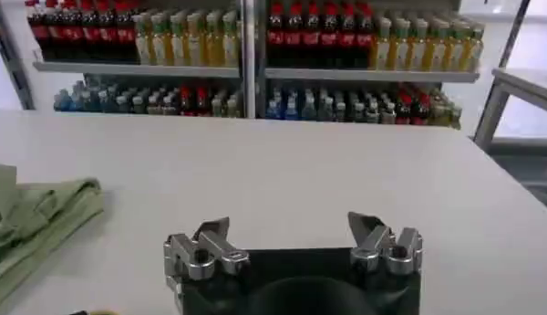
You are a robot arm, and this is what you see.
**What's the depth to the shirt at 29,214?**
0.33 m

**please estimate depth for the surface at 144,203**
0.38 m

**The surface at 328,22 and the surface at 3,71: which one is nearer to the camera?**
The surface at 328,22

**how far is the shirt at 29,214 from the surface at 3,71 in real life**
2.28 m

**Which has the larger distance to the camera, the surface at 97,141 or the surface at 89,35?**
The surface at 89,35

**Depth of the surface at 77,1 from the viewer?**
1.30 m

**Quick check: how far is the surface at 144,203 from the surface at 89,35?**
1.18 m

**How far away does the surface at 52,21 sit from the point where this was shot?**
1.24 m

